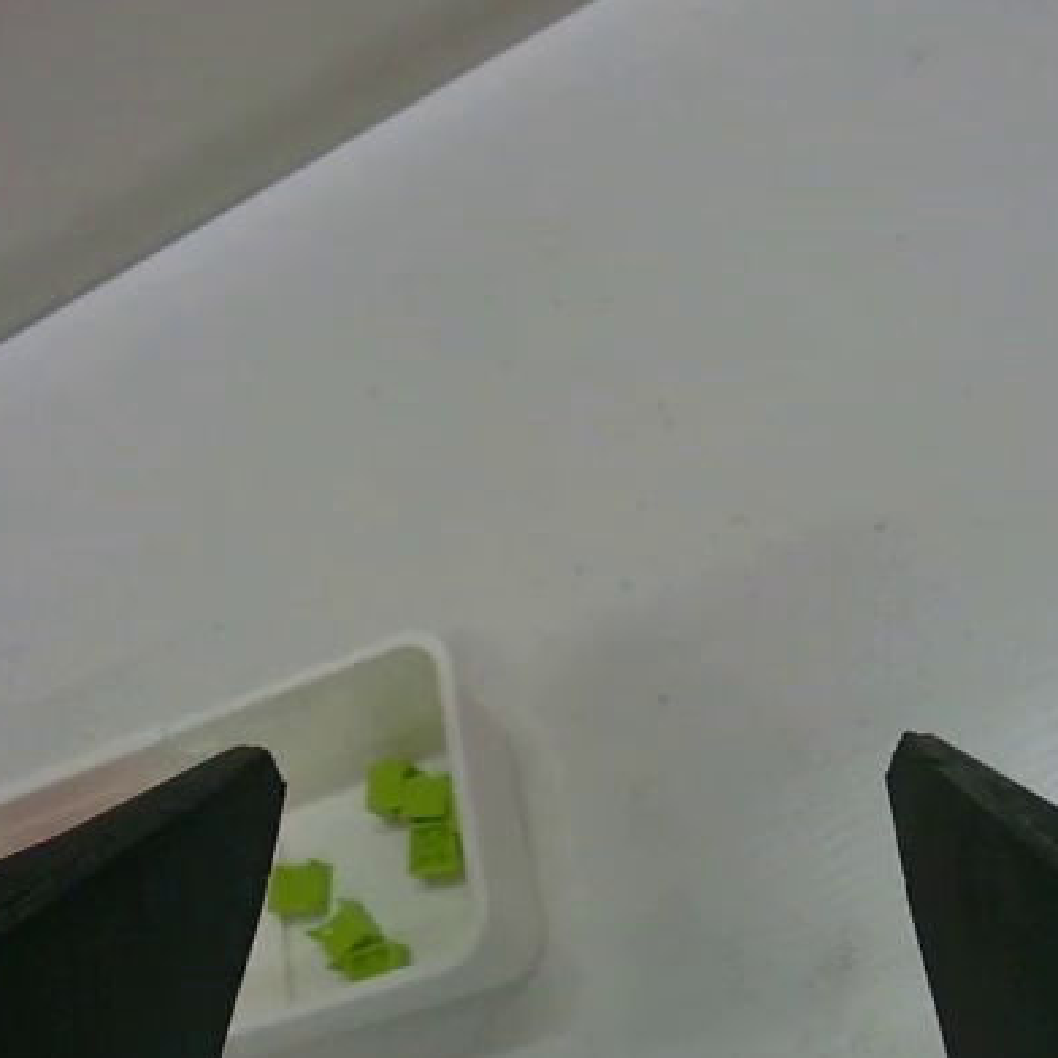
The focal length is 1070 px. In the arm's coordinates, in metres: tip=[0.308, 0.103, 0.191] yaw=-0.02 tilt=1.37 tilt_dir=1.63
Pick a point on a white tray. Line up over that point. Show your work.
White tray: at (382, 702)
Spot straight below the gripper: (829, 971)
Offset right in the picture ≈ -0.123 m
Offset up in the picture ≈ 0.084 m
Picture right, in the arm's axes = (cos(yaw), sin(yaw)) = (cos(-0.02), sin(-0.02)) = (1.000, -0.020)
Picture up, in the arm's axes = (-sin(yaw), cos(yaw)) = (0.020, 1.000)
Move = offset right · picture right + offset up · picture up = -0.123 · (1.000, -0.020) + 0.084 · (0.020, 1.000) = (-0.121, 0.086) m
Goal = tip + move = (0.308, 0.103) + (-0.121, 0.086) = (0.187, 0.189) m
Length of the move = √((-0.121)² + 0.086²) = 0.148 m
Lined up before the move (within 0.02 m)? 0.148 ≥ 0.02, so no
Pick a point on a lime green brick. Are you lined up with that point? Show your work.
Lime green brick: at (299, 891)
Spot straight below the gripper: (829, 971)
Offset right in the picture ≈ -0.167 m
Offset up in the picture ≈ 0.035 m
Picture right, in the arm's axes = (cos(yaw), sin(yaw)) = (cos(-0.02), sin(-0.02)) = (1.000, -0.020)
Picture up, in the arm's axes = (-sin(yaw), cos(yaw)) = (0.020, 1.000)
Move = offset right · picture right + offset up · picture up = -0.167 · (1.000, -0.020) + 0.035 · (0.020, 1.000) = (-0.166, 0.038) m
Goal = tip + move = (0.308, 0.103) + (-0.166, 0.038) = (0.142, 0.141) m
Length of the move = √((-0.166)² + 0.038²) = 0.170 m
Lined up (within 0.02 m)? 0.170 ≥ 0.02, so no
